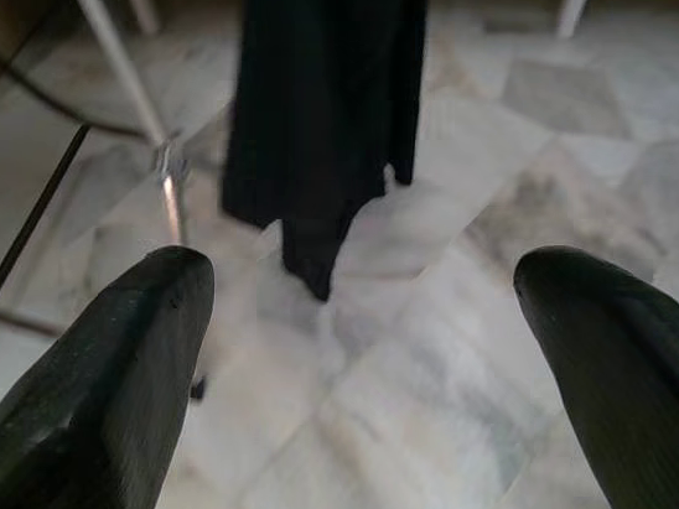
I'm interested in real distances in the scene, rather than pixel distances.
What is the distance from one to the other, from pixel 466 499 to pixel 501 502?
0.153ft

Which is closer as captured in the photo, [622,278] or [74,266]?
[622,278]

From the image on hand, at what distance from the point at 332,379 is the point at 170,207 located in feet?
1.170

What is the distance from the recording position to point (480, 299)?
2.809 ft

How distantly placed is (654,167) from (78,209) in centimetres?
116.2

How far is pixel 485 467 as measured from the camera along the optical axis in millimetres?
708

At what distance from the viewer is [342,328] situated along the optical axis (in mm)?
836

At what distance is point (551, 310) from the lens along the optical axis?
0.090 m

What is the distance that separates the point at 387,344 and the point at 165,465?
0.751 m

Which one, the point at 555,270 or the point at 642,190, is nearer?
the point at 555,270

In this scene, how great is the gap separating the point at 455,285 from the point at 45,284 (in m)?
0.726

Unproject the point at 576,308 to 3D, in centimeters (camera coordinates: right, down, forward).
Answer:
(3.9, 0.9, 8.1)

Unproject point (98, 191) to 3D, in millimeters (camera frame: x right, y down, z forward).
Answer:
(-491, -129, 1013)

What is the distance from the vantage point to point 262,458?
2.381 ft

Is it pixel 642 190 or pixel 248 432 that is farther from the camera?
pixel 642 190

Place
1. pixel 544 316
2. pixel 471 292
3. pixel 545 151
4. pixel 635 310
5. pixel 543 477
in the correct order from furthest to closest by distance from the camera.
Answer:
pixel 545 151 > pixel 471 292 > pixel 543 477 > pixel 544 316 > pixel 635 310

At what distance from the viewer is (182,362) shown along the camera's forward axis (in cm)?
8.7

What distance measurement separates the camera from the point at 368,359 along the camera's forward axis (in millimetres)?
803

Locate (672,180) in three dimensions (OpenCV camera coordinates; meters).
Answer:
(0.664, -0.148, 0.986)

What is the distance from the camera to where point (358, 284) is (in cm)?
88.1

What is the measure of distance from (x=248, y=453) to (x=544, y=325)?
0.714 meters

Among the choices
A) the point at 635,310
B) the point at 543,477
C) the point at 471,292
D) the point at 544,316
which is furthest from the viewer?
the point at 471,292

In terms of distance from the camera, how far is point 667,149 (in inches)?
40.68
